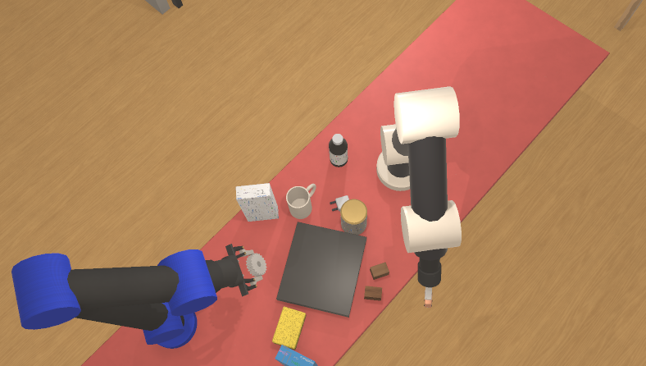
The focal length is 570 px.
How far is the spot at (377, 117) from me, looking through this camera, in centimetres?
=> about 178 cm
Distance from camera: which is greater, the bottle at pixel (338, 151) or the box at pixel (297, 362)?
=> the bottle
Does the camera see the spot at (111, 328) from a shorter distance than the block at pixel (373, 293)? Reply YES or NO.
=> NO
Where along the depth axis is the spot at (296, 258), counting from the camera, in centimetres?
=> about 160 cm
